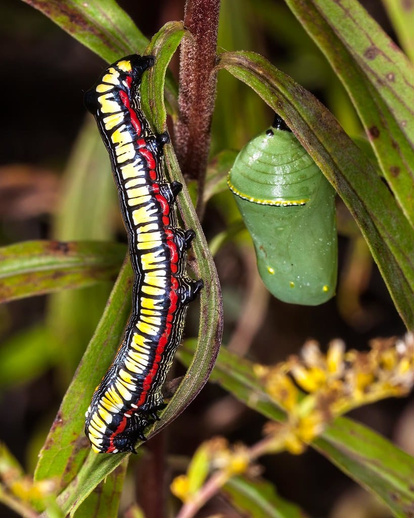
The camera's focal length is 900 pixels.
Q1. Okay, and how long is the green chrysalis?
A) 13 millimetres B) 7 millimetres C) 47 millimetres D) 24 millimetres
A1. D

Q2. The green chrysalis — how wide is it in reality?
A) 25 millimetres B) 12 millimetres
A2. B

Q3. Give an estimate of the distance between the green chrysalis at <287, 216> and the curved leaf at <104, 348>.
A) 60 millimetres B) 31 millimetres
A3. B

